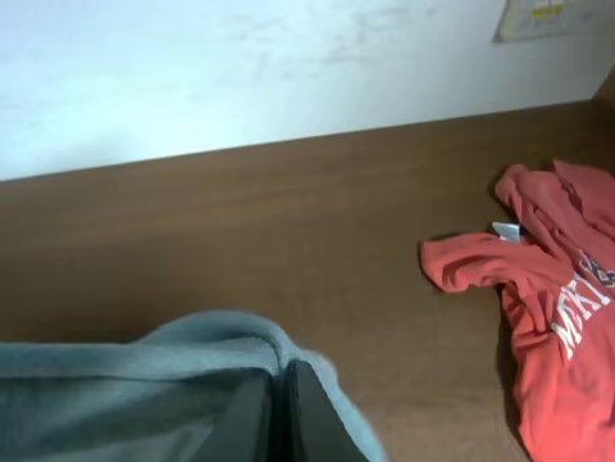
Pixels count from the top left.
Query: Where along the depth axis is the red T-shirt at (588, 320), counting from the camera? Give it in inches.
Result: 18.4in.
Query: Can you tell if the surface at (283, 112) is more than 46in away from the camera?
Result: No.
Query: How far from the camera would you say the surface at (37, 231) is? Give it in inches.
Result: 22.4in.
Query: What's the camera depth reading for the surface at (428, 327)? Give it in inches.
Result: 19.4in.
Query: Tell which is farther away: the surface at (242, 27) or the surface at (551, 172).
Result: The surface at (551, 172).
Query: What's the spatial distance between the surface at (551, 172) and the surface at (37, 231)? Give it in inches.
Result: 28.7in.
